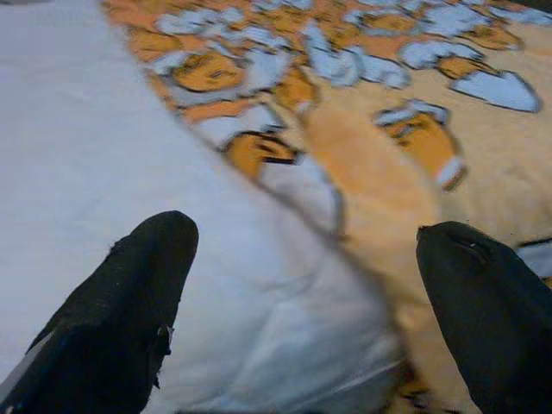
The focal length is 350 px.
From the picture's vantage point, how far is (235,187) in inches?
14.65

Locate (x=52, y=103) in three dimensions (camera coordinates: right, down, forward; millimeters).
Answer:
(-342, -156, 526)

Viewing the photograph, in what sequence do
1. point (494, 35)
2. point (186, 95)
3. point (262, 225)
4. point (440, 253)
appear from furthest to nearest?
point (494, 35) → point (186, 95) → point (262, 225) → point (440, 253)

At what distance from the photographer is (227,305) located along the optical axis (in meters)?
0.30

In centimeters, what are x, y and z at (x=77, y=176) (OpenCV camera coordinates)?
(-23.1, -3.6, 40.0)

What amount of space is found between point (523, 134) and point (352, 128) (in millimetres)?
241

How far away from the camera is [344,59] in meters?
0.57

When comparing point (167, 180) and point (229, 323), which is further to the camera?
point (167, 180)

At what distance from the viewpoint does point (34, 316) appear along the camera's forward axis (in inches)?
11.10

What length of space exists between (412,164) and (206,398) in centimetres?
27.9

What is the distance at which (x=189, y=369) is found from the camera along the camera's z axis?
0.28 metres

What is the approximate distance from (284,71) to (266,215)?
252mm

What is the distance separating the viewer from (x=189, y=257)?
9.8cm

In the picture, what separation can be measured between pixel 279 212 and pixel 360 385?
185 millimetres

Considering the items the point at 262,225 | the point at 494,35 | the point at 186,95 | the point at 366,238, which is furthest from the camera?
the point at 494,35

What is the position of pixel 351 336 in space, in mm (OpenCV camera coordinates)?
(66, 120, 325)

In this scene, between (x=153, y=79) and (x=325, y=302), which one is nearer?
(x=325, y=302)

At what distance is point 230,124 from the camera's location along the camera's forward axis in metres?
0.41

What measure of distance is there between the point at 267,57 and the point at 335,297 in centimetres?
39.5

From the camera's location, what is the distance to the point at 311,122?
0.38 m

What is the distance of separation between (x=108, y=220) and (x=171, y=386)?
17.1 centimetres

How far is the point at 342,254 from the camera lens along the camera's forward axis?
328 millimetres

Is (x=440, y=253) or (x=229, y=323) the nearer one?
(x=440, y=253)
